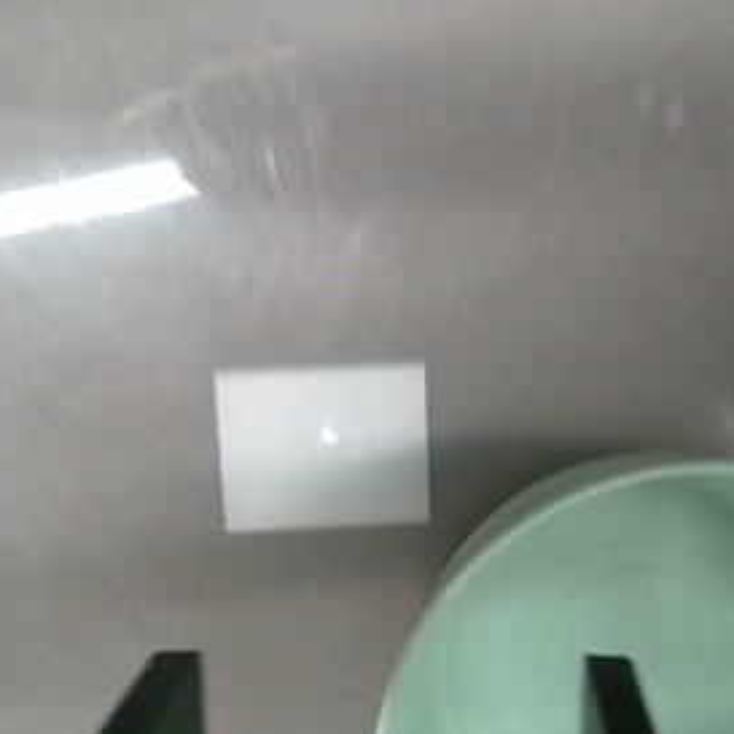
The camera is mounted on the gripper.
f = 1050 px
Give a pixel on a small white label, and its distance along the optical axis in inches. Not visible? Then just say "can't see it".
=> (321, 447), 9.1 in
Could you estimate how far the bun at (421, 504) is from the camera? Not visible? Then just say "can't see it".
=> can't see it
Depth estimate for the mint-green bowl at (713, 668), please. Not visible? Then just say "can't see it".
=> approx. 9.7 in
